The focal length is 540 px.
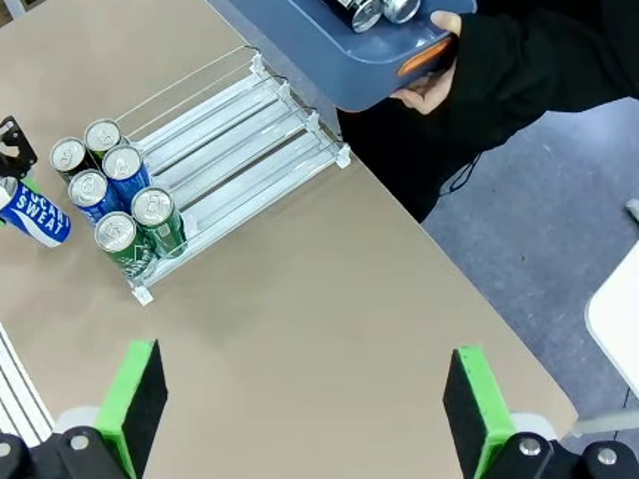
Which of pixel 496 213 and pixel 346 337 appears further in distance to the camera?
pixel 496 213

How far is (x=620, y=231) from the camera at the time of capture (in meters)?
1.854

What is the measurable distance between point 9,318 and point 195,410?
0.313 meters

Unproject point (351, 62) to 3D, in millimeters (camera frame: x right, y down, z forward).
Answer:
(32, -174, 506)

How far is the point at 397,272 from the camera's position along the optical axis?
2.490ft

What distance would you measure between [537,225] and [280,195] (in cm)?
134.9

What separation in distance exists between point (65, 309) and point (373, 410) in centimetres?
45.4

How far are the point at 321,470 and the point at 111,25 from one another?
83.9cm

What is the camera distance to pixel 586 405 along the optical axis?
161.4cm

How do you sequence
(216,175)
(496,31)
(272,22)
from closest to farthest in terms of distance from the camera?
(496,31)
(272,22)
(216,175)

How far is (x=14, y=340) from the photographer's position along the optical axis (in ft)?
2.226

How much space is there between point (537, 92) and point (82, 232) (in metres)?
0.660

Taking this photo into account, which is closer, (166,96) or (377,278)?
(377,278)

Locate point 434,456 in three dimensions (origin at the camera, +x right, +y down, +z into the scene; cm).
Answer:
(15.6, 29.3, 66.9)

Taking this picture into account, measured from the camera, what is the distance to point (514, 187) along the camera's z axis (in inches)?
73.81

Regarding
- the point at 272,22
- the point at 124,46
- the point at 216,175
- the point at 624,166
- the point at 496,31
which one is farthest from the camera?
the point at 624,166

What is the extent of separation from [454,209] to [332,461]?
1.310 metres

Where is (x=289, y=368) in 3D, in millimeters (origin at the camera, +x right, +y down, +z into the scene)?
(-40, 174, 700)

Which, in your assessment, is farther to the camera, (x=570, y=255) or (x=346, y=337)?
(x=570, y=255)

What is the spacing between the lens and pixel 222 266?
2.441 ft

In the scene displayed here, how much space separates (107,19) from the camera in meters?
0.895

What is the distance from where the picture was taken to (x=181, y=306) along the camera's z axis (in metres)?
0.719

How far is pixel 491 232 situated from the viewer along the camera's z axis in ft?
5.915
